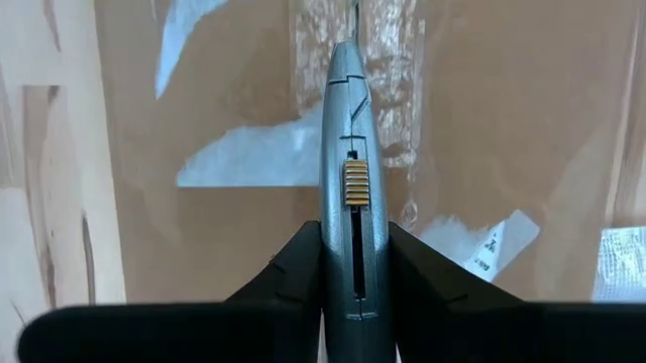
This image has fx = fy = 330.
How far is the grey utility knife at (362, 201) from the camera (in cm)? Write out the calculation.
Physical size ≈ 1.7 cm
Edge pixels: (321, 203), (385, 200)
Size in pixels = √((385 − 321)² + (203 − 200)²) = 64 px
Depth = focal length × physical size ÷ size in pixels = 330 × 1.7 ÷ 64 = 8.8 cm
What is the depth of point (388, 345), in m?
0.079
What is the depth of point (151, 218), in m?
0.144
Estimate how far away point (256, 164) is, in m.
0.138
